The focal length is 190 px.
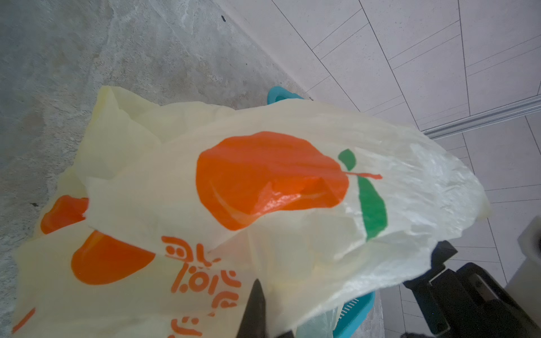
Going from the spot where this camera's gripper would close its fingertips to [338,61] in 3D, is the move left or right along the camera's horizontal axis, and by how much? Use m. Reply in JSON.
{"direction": "right", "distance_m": 0.200}

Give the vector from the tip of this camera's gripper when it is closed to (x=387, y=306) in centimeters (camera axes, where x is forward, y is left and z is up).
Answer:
(62.0, -47.2, -41.3)

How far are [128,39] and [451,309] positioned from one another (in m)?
0.469

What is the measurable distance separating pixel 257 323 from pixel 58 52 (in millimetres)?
301

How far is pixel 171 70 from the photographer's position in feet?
0.914

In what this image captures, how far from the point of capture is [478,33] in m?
0.432

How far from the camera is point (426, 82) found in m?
0.550

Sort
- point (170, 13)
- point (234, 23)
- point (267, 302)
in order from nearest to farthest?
point (267, 302) → point (170, 13) → point (234, 23)

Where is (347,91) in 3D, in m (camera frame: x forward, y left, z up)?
(0.593, -0.264, 0.249)

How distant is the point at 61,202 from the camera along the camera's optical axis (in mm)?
171

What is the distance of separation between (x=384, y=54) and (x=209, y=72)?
45.0 cm

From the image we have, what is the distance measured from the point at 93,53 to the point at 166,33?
10.9cm

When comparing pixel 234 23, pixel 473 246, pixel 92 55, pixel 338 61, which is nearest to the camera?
pixel 92 55

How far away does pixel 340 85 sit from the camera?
57.1cm

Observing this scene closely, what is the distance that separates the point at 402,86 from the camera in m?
0.566

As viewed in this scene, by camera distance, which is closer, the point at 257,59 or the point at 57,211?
the point at 57,211

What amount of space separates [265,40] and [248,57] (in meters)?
0.088

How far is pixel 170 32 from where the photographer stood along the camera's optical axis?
0.290 meters

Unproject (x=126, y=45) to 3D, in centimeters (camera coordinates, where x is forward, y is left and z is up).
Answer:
(24.3, 17.7, 15.8)

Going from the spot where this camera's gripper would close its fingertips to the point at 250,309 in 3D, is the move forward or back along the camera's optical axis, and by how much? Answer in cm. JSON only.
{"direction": "back", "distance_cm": 2.1}

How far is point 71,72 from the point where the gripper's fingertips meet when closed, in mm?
276

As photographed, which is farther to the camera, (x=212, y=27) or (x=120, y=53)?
(x=212, y=27)

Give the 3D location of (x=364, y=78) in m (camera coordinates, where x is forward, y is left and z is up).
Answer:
(0.546, -0.293, 0.265)

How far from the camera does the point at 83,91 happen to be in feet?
0.668

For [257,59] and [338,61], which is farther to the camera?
[338,61]

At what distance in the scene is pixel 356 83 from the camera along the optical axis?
563 millimetres

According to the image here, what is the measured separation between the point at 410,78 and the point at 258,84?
458 mm
